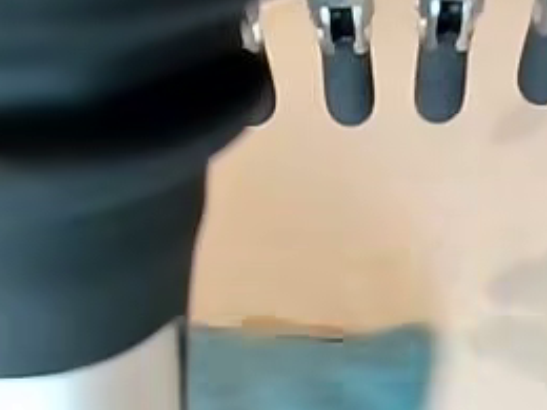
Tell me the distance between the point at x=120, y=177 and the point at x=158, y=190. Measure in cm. Roughly 0.6 cm in a straight line.
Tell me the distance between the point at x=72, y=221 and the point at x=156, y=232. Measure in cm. Roughly 0.9 cm in a straight line.
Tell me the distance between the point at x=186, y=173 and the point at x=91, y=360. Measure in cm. Roughly 2.0 cm in a straight line.
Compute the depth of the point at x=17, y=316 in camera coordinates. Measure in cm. That's 6.0 cm.
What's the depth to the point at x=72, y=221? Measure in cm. It's roughly 5.6 cm from the lens.
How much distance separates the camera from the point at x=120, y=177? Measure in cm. Roughly 5.5 cm.
